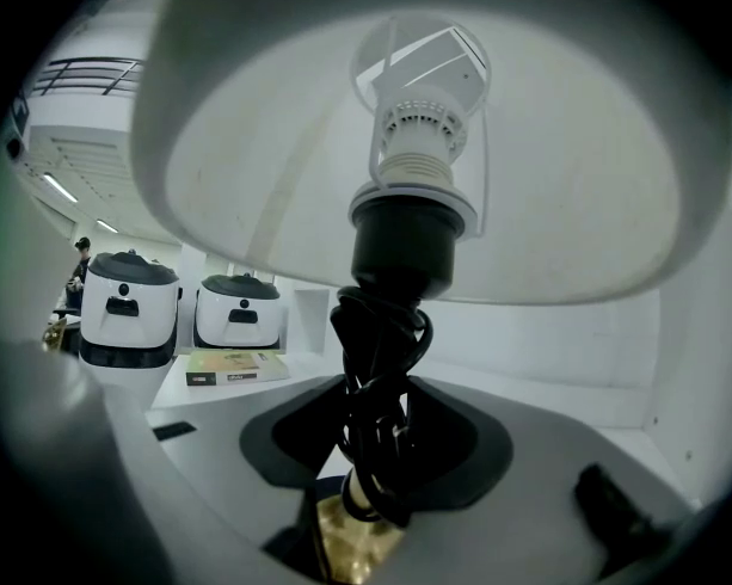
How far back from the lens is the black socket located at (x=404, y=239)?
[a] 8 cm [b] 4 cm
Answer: [a] 8 cm
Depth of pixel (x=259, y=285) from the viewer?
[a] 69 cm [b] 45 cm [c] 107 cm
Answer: [c] 107 cm
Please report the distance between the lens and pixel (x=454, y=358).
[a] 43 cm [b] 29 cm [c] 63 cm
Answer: [a] 43 cm
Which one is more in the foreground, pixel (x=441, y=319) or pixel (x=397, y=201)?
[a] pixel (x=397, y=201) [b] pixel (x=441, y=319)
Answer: [a] pixel (x=397, y=201)
